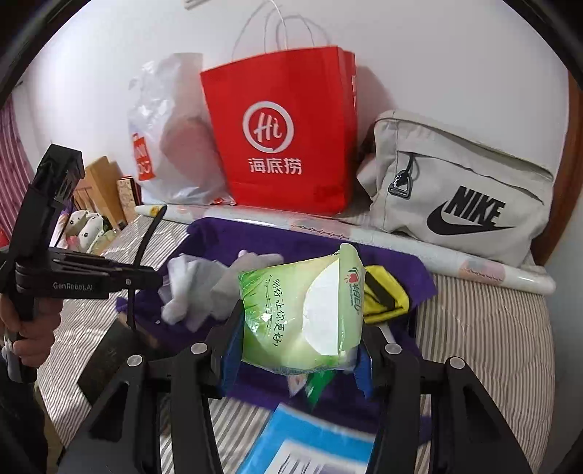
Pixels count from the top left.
the green wet-wipe pack at pixel (303, 317) depth (from camera) ... 3.6 inches.
the surface at (468, 372) observed depth ... 2.2 inches.
the surface at (159, 242) depth from viewpoint ... 15.1 inches.
the green wet-wipe pack at pixel (303, 317) to the surface at (463, 351) straight line ... 9.3 inches.
depth to the surface at (148, 184) ... 15.1 inches.
